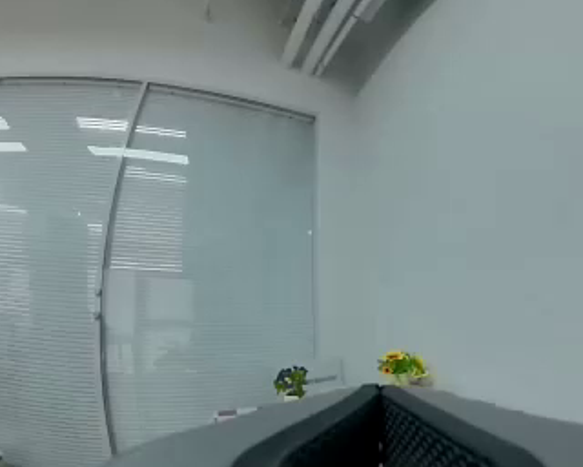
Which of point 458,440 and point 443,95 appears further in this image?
point 443,95

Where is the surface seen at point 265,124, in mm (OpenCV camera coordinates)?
(-181, -665, 1710)

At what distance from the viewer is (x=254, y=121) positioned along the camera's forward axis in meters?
1.701

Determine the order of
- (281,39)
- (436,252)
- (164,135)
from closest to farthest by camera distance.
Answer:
(436,252) < (164,135) < (281,39)

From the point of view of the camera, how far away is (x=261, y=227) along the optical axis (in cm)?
153.8

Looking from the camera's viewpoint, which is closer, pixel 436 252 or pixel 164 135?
pixel 436 252

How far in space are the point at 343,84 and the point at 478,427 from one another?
2266 millimetres

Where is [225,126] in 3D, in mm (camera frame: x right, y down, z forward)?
(-406, -619, 1637)

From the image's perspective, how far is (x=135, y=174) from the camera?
56.55 inches

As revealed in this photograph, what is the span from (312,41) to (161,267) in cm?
171.5

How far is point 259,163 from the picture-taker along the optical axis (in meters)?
1.634

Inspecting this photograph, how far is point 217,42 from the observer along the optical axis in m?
1.752

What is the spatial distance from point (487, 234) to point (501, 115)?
0.429m

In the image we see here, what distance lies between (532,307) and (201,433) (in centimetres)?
84.4

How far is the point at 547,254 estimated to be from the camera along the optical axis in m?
0.527

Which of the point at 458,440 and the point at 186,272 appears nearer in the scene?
the point at 458,440

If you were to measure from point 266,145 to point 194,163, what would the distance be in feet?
1.413

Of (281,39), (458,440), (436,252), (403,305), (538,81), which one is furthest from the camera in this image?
(281,39)

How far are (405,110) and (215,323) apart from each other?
56.67 inches

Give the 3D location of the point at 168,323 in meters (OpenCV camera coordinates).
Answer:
(-0.599, 0.411, 1.297)

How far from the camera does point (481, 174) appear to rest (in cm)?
78.8

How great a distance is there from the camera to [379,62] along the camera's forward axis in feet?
5.451

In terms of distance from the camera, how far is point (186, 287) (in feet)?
4.468
